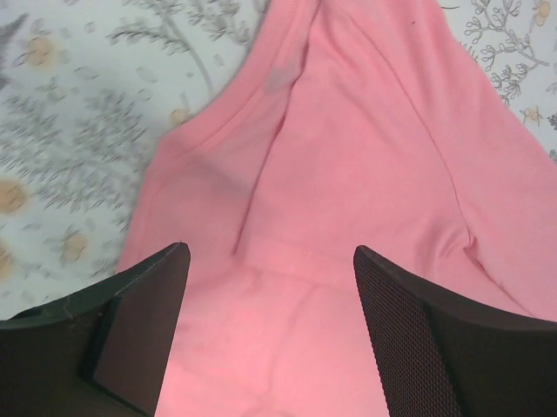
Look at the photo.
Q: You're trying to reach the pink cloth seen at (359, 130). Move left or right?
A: Right
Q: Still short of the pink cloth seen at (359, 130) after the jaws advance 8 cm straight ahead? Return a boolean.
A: True
